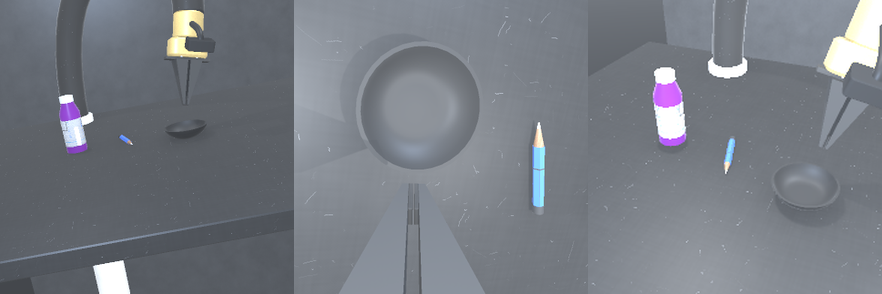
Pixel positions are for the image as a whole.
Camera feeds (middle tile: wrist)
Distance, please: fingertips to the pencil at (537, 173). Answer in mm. 147
